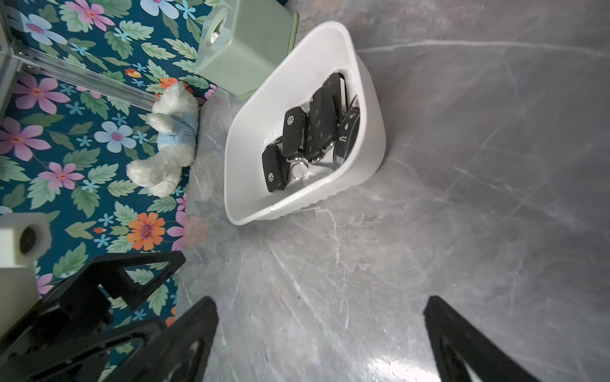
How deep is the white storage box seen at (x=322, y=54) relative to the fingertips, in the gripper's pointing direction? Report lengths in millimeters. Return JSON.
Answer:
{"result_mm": 219}
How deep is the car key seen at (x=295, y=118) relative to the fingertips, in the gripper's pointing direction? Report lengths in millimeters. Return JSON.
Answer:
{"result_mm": 227}
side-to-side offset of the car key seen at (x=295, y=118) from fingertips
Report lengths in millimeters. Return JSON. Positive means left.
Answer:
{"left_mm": 26}
